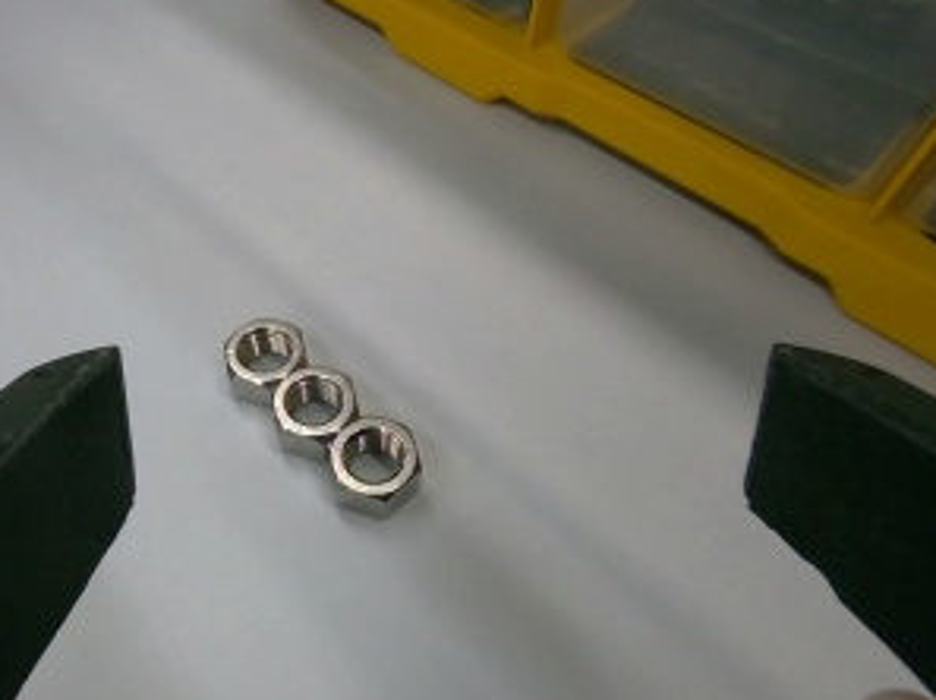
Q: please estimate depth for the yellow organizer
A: Roughly 18.4 cm
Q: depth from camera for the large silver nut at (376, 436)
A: Roughly 16.9 cm
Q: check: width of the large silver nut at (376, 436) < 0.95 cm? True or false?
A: False
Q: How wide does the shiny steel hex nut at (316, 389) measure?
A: Roughly 2.0 cm
